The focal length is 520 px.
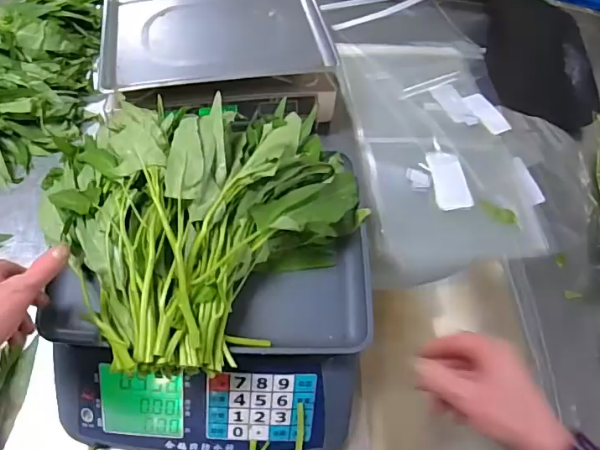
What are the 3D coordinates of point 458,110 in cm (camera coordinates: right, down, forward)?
(28.7, -19.9, 87.0)

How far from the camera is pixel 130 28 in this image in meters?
0.730

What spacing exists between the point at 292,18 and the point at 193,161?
392mm

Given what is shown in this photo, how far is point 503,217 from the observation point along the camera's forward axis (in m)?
0.758

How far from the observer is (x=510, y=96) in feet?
2.970

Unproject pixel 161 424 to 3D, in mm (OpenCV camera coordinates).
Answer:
(-142, 214, 509)

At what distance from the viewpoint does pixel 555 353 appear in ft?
2.249

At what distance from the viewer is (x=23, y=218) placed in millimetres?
676

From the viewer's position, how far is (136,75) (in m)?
0.679

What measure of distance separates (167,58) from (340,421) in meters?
0.540

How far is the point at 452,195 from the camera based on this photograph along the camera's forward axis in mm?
754

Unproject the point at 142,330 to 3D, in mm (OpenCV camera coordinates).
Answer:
(-134, 92, 424)

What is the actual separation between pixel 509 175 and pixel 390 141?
21.3 centimetres

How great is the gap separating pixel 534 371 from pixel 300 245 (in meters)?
0.367

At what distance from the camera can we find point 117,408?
0.501 meters

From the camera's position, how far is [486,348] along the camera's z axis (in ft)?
1.264
